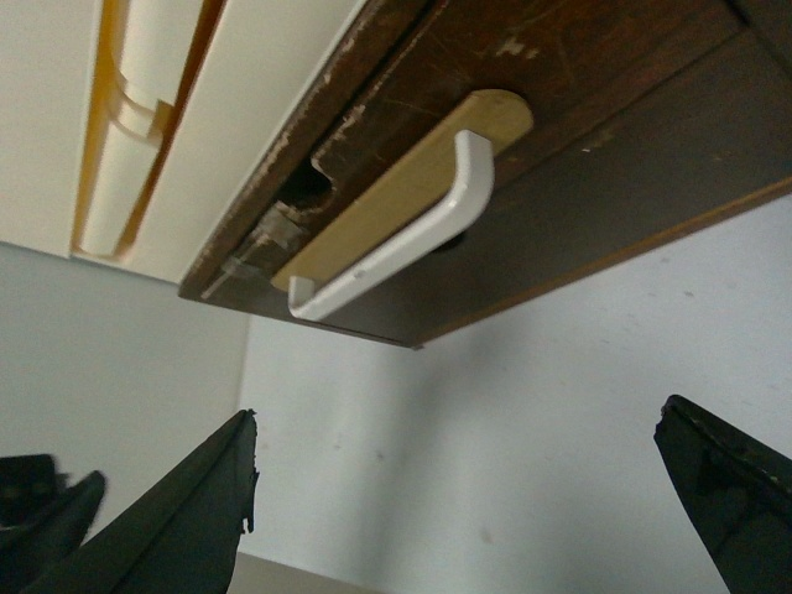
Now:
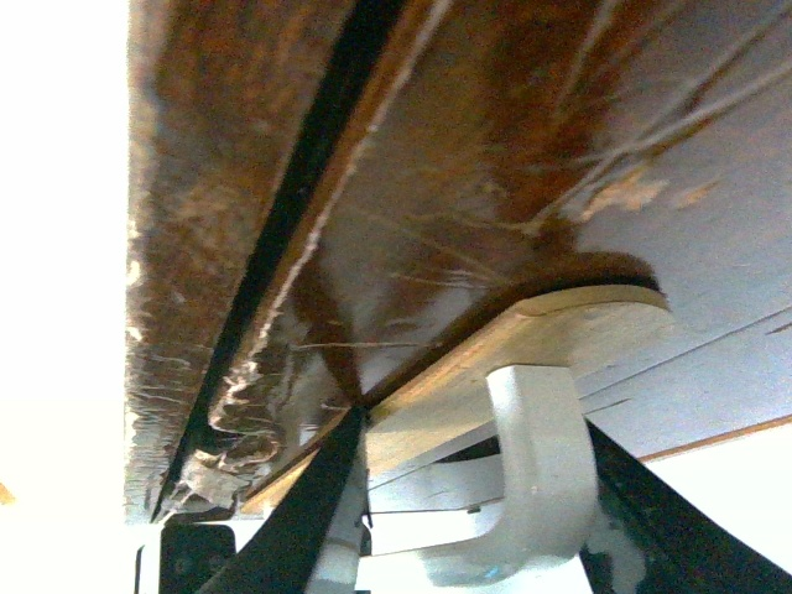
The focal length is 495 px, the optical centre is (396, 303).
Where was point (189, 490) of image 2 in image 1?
[261, 236]
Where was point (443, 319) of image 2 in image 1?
[453, 89]
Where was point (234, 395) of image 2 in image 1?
[342, 131]
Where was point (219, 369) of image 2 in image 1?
[346, 109]
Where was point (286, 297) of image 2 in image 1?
[398, 64]
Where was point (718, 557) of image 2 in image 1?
on the gripper
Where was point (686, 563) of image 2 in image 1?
on the gripper
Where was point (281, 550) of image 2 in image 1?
on the gripper
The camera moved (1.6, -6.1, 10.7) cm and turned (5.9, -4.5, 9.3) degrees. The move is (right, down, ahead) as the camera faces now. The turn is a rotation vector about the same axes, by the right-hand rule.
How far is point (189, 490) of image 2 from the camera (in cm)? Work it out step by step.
Match in image 1: (261, 236)
Lens distortion: small
Corrected for the turn = (261, 236) rotated by (-5.9, 4.5, -9.3) degrees = (298, 307)
Disparity in y = 307 − 490 = -183 px
Pixels from centre = 307 − 303 = 4 px
Depth = (focal length × move down − pixels from centre × move ahead) ÷ disparity = (495 × (-6.1) − 4 × 10.7) ÷ (-183) = (-3019.5 − 42.8) ÷ (-183) = -3062.3 ÷ (-183) = 16.7 cm
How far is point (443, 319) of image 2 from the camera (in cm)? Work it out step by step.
Match in image 1: (453, 89)
Lens distortion: small
Corrected for the turn = (453, 89) rotated by (-5.9, 4.5, -9.3) degrees = (459, 136)
Disparity in y = 136 − 319 = -183 px
Pixels from centre = 136 − 303 = -167 px
Depth = (focal length × move down − pixels from centre × move ahead) ÷ disparity = (495 × (-6.1) − (-167) × 10.7) ÷ (-183) = (-3019.5 − (-1786.9)) ÷ (-183) = -1232.6 ÷ (-183) = 6.7 cm
